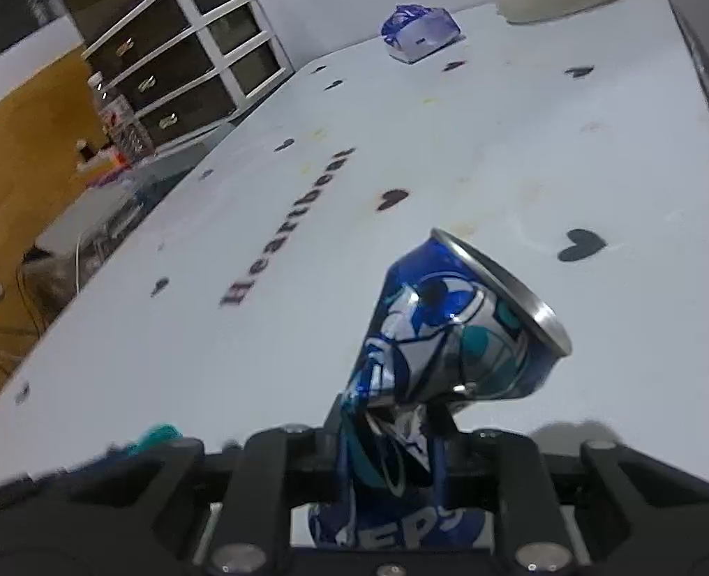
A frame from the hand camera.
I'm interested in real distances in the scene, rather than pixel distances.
Can you measure the spot at pixel (158, 35) to the spot at pixel (43, 214)? A rough figure will do.

22 inches

Work out whether the spot at pixel (129, 42) or the spot at pixel (255, 289) is the more distant one.

the spot at pixel (129, 42)

From this vantage point, how far off is the spot at pixel (158, 35)? A rough figure will do.

33 inches

